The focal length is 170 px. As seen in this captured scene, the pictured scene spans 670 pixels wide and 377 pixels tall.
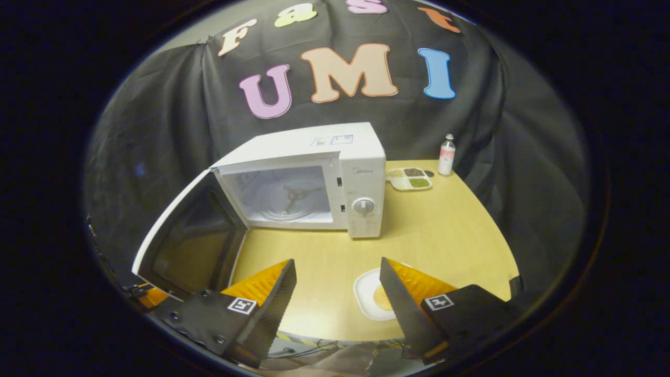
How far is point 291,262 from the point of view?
0.435ft

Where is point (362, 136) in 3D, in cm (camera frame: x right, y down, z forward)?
(6.4, -13.6, 37.1)

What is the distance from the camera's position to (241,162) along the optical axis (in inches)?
12.92

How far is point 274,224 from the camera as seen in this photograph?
456 millimetres

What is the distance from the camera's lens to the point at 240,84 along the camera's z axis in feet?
1.903

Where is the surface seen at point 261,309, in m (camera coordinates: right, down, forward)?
(-0.040, 0.074, 0.062)

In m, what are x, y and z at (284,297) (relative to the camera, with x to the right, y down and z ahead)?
(-0.037, 0.090, 0.094)

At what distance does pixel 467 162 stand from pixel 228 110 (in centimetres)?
130.7

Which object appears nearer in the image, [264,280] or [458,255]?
[264,280]

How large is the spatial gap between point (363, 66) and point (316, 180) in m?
0.548

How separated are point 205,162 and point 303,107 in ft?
2.346

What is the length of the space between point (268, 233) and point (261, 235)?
22 mm

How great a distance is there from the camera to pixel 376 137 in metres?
0.356

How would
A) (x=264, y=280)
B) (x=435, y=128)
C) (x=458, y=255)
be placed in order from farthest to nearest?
1. (x=435, y=128)
2. (x=458, y=255)
3. (x=264, y=280)

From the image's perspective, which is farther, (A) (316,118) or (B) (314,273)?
(A) (316,118)

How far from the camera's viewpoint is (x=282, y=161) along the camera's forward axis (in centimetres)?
32.3

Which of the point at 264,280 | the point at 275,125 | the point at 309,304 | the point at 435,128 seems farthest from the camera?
the point at 275,125

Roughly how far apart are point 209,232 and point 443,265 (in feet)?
1.813

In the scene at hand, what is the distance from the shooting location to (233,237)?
395 millimetres

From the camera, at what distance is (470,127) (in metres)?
0.558

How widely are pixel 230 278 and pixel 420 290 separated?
45.0 cm

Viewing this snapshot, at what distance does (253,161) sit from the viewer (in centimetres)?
32.5
